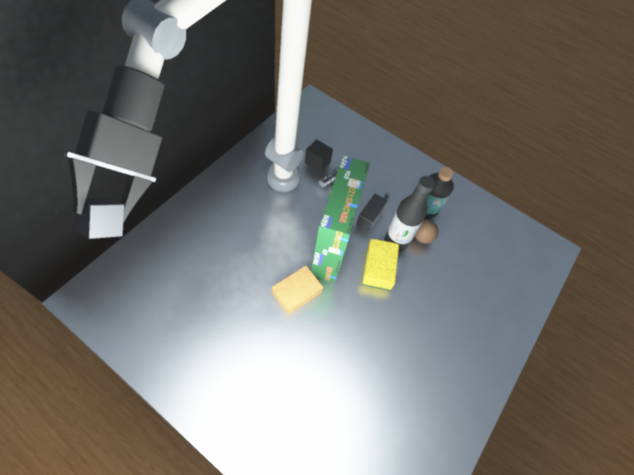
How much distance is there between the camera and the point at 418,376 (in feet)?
2.801

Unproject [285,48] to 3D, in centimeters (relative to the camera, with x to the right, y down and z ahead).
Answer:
(-5.4, -33.0, 73.7)

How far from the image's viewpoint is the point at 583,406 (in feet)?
4.790

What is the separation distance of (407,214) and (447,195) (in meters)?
0.166

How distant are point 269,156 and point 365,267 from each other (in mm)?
335

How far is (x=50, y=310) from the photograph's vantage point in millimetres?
855

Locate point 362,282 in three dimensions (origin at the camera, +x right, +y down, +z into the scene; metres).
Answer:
(0.102, 0.100, 0.941)

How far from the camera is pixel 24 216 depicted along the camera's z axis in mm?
879

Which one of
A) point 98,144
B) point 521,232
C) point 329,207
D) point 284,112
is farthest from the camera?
point 521,232

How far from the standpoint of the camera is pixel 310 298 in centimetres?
90.4

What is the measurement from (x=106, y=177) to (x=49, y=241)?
192mm

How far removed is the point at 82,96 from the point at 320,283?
604mm

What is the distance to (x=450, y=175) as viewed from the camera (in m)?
0.944

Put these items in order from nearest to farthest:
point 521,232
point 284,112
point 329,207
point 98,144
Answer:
point 98,144, point 329,207, point 284,112, point 521,232

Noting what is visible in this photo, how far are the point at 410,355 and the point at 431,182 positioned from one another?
0.357 m

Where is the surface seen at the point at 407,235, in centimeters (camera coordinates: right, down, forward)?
(19.8, -0.4, 92.8)

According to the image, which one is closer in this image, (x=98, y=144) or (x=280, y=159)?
(x=98, y=144)

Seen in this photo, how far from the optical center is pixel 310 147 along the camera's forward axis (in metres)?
1.062

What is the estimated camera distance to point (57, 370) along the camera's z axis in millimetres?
1367

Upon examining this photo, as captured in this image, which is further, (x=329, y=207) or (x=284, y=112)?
(x=284, y=112)

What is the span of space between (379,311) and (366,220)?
21.3cm

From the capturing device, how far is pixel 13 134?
76.0cm

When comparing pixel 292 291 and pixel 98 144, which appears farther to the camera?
pixel 292 291
